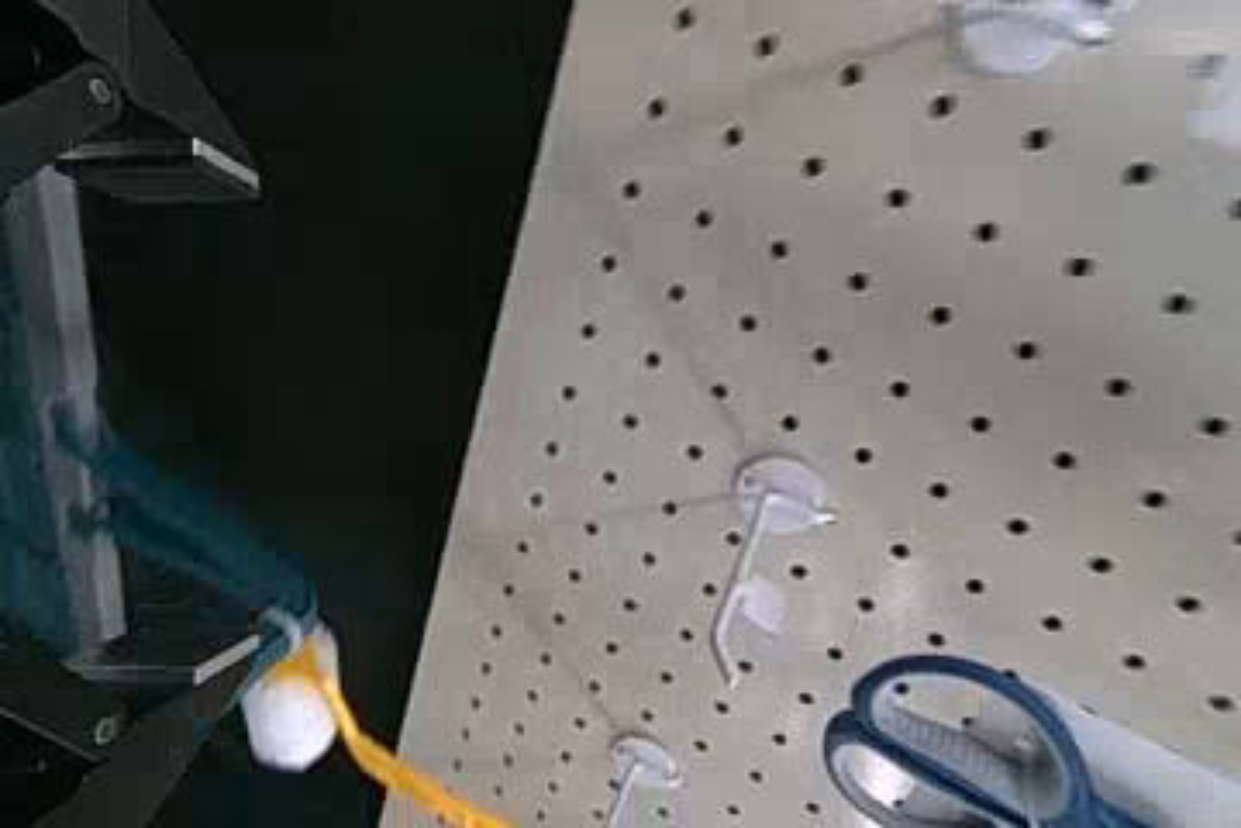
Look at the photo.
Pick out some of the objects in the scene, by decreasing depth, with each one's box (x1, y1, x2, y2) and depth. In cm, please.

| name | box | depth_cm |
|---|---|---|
| white pegboard hook | [603, 731, 683, 828] | 37.2 |
| white ball | [241, 624, 338, 773] | 34.2 |
| yellow strap | [265, 645, 510, 828] | 32.9 |
| white pegboard hook | [710, 455, 834, 687] | 28.7 |
| blue scissors | [824, 656, 1144, 828] | 20.0 |

